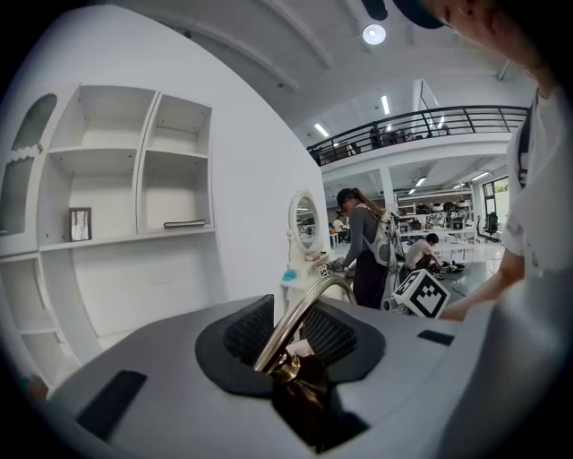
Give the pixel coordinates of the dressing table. (301, 281)
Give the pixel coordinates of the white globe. no white globe in view
